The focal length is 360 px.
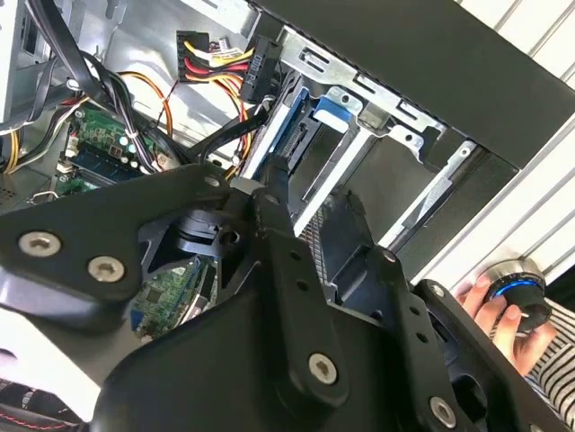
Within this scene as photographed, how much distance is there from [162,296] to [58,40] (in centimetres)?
30.8

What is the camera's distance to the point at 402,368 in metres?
0.07

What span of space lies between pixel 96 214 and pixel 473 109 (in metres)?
0.14

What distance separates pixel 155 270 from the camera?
9.4 centimetres

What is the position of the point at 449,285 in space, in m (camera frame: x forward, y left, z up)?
(0.425, -0.196, -0.085)

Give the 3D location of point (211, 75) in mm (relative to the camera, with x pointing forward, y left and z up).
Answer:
(155, 32, 61)

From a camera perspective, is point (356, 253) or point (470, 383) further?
point (356, 253)

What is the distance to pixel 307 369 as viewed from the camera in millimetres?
61

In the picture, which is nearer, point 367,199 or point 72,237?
point 72,237

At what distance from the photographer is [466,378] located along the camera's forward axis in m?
0.10

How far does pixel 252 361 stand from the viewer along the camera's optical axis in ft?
0.22

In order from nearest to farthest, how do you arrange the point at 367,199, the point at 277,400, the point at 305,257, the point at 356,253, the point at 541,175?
the point at 277,400 < the point at 305,257 < the point at 356,253 < the point at 367,199 < the point at 541,175

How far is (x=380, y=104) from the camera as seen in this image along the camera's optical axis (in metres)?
0.15

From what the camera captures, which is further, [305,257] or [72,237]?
[305,257]

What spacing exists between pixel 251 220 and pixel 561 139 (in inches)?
13.98

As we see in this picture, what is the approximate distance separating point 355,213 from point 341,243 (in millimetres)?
13

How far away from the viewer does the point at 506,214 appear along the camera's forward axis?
373 millimetres

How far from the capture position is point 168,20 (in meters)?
0.29

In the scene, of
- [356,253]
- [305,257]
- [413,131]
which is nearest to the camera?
[305,257]

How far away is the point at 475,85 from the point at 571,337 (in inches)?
26.97

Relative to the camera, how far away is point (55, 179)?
355mm

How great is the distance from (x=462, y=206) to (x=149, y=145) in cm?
22.7

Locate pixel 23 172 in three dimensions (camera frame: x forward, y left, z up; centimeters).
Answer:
(34.4, 25.5, 4.1)
